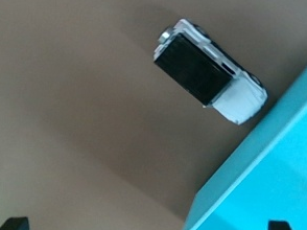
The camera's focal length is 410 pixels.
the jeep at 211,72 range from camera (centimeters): 39.9
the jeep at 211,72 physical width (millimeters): 53
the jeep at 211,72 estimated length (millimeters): 129
